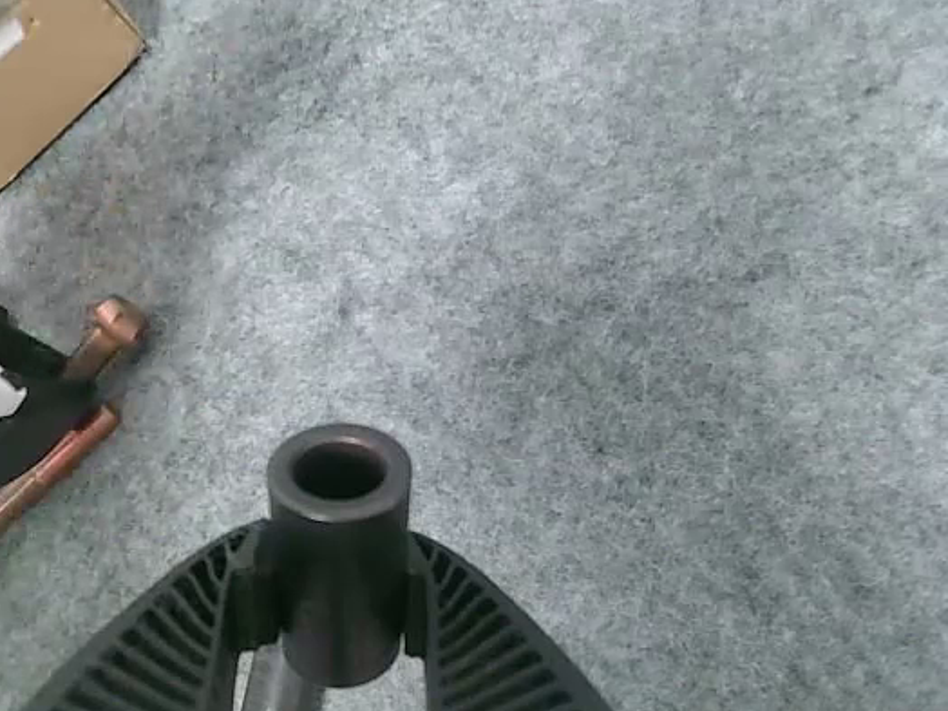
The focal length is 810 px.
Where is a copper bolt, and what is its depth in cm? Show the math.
Position in the image: (118, 321)
Edges: (89, 378), (128, 303)
Apparent span = √((128 − 89)² + (378 − 303)²) = 85 px
Physical span ≈ 2.6 cm
Distance from the camera = focal length × physical span ÷ apparent span = 810 × 2.6 ÷ 85 = 24.8 cm
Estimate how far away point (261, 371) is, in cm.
24.2
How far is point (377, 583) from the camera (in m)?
0.12
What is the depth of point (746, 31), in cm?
22.0
